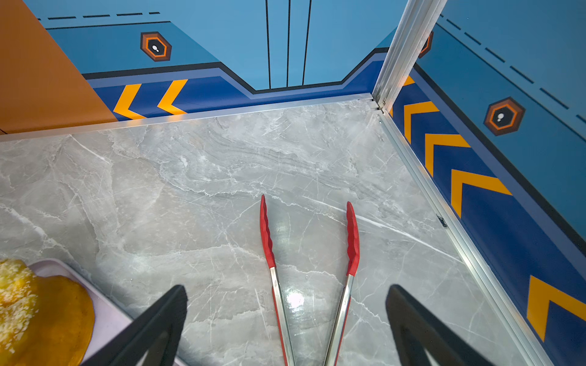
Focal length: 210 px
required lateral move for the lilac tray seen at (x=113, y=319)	left
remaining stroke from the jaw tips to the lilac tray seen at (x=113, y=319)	77mm
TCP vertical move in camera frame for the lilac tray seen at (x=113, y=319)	down
